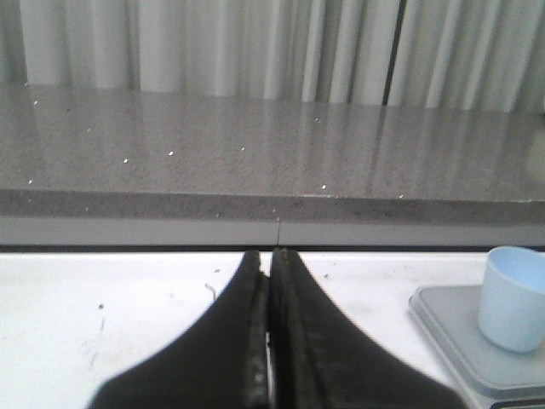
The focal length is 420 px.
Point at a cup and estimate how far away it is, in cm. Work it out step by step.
Location: (512, 307)
Edges: (511, 246), (511, 350)
Size in the image = 350 − 246 = 104 px
True size ≈ 10.0 cm
Distance = focal length × true size ÷ size in the image = 420 × 10.0 ÷ 104 = 40.4 cm
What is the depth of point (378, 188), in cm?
62.3
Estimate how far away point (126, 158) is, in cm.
65.5
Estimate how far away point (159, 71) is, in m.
1.111
